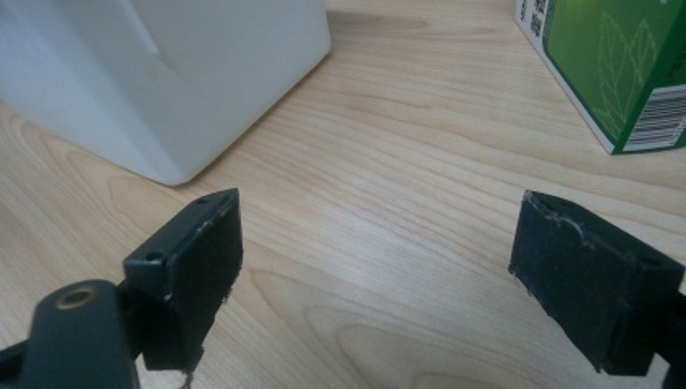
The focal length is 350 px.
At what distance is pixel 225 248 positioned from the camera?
0.279 feet

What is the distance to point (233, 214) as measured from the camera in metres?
0.089

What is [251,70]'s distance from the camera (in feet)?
0.647

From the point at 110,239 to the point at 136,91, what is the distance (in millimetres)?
78

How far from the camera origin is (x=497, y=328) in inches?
4.55

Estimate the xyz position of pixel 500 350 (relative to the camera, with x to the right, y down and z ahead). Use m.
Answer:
(0.050, 0.050, 0.111)

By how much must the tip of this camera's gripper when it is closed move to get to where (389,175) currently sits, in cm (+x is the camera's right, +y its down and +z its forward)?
(1.4, -1.5, 5.7)

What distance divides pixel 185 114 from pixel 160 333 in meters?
0.131

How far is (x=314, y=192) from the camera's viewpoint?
0.172m

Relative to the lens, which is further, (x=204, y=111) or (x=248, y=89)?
(x=248, y=89)

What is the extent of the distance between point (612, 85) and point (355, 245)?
12.5cm

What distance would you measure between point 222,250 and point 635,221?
5.76 inches

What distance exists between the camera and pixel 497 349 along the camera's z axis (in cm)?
11.1

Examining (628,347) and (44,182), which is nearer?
(628,347)

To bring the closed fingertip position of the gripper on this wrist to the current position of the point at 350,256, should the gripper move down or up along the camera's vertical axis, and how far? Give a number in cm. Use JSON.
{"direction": "down", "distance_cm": 1.9}

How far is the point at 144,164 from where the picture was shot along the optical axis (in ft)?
0.575

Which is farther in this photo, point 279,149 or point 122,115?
point 279,149

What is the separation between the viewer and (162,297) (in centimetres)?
6.3

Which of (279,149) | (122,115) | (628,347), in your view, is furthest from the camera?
(279,149)

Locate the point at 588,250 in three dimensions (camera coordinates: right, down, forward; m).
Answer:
(0.048, 0.011, 0.069)

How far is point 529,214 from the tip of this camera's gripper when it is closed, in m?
0.046

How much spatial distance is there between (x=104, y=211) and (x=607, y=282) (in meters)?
0.220

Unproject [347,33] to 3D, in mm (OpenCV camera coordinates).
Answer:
(4, -129, 281)

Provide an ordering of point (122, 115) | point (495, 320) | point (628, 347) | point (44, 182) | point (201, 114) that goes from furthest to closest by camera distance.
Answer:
1. point (44, 182)
2. point (201, 114)
3. point (122, 115)
4. point (495, 320)
5. point (628, 347)

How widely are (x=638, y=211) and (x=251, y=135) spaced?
0.190 m

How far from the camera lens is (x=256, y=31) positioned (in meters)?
0.191

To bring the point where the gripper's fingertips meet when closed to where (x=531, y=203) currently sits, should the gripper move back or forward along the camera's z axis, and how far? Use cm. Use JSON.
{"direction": "back", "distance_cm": 2.8}
